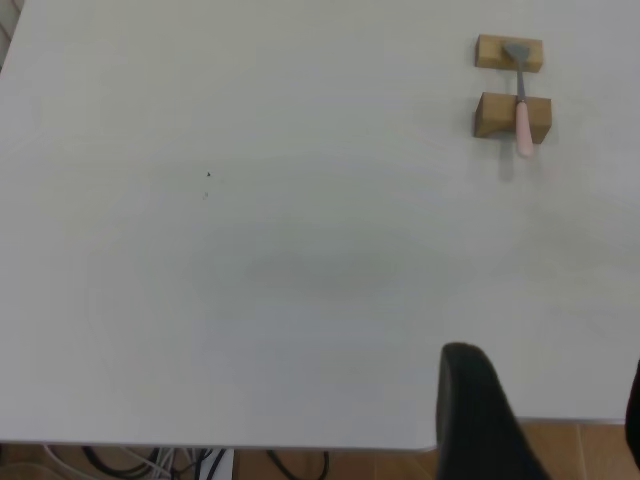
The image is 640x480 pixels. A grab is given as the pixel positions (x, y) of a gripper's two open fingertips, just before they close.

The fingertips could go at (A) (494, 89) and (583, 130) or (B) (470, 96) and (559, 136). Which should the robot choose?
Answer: B

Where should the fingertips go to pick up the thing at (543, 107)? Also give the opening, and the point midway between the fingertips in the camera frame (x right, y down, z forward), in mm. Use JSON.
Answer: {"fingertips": [[462, 121], [544, 152]], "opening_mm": 78, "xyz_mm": [161, -101, 562]}

